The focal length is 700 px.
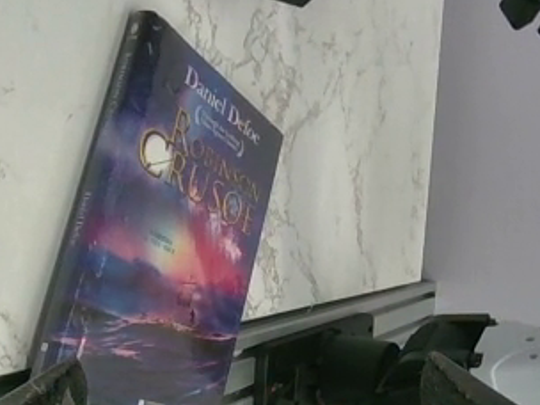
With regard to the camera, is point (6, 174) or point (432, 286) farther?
point (432, 286)

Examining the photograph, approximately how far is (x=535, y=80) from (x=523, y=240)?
0.177 m

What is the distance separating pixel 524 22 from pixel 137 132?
211 millimetres

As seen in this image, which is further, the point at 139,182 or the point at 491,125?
the point at 491,125

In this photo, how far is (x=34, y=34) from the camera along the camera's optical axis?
0.334m

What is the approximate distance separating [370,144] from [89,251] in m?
0.379

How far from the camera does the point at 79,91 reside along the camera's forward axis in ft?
1.173

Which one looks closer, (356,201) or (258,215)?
(258,215)

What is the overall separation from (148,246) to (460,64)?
569 mm

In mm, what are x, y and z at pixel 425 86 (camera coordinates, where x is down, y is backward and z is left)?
(-125, -781, -169)

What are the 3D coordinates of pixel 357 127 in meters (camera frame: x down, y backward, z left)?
(-0.066, -0.639, -0.079)

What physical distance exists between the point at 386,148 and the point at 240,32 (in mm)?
267

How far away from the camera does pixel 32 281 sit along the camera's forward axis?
33.6 cm

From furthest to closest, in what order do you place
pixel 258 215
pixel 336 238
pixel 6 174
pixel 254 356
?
pixel 336 238 > pixel 254 356 > pixel 258 215 > pixel 6 174

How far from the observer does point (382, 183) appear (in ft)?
2.290

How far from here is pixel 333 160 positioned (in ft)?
1.972

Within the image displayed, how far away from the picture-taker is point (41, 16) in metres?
0.337

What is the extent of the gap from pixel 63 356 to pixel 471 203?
23.90 inches

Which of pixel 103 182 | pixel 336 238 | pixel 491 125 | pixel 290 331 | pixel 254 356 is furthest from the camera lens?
pixel 491 125

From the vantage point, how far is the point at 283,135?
49.5 cm

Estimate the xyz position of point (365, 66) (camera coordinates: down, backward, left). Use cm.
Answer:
(-12.0, -64.5, -8.5)

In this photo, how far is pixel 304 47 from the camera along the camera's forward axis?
0.550m

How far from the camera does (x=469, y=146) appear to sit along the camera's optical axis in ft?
2.717
